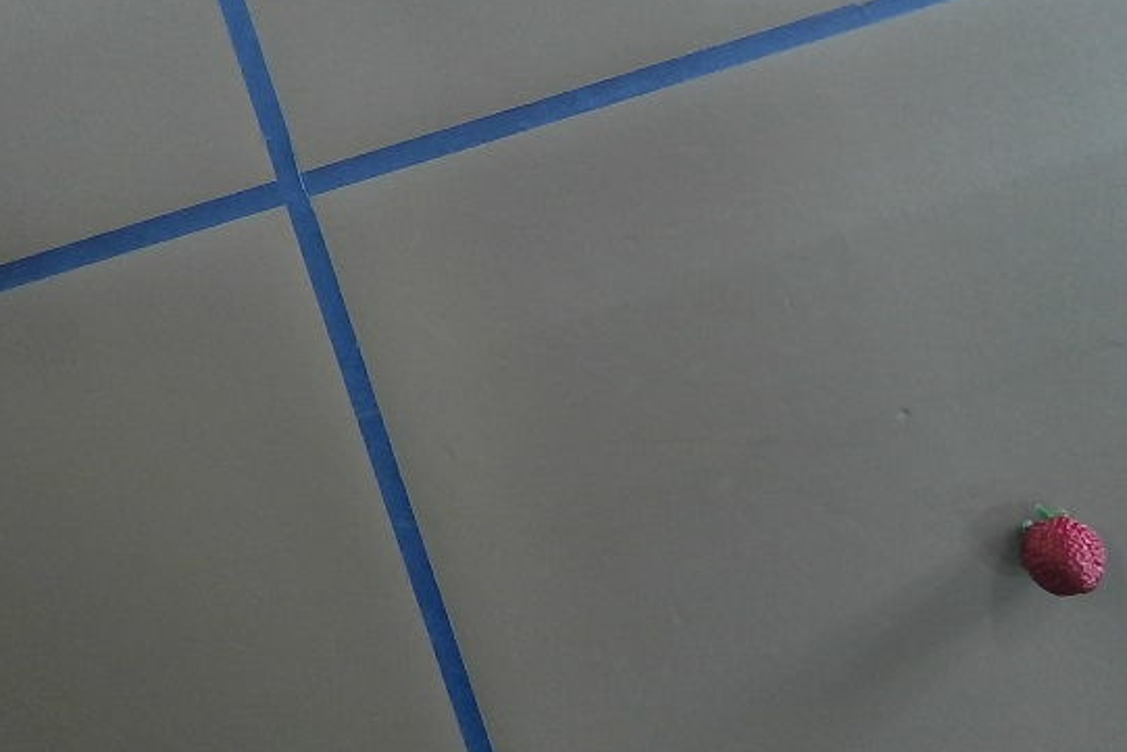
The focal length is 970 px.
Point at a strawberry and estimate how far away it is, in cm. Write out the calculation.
Location: (1063, 553)
Edges: (1043, 586), (1080, 523)
Size in pixels = sqrt((1080 - 1043)^2 + (586 - 523)^2) = 73 px
Physical size: about 2.9 cm
Distance = focal length * physical size / size in pixels = 970 * 2.9 / 73 = 38.5 cm
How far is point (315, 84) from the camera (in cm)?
37.4
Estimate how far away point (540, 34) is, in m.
0.377
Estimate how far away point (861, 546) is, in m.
0.394
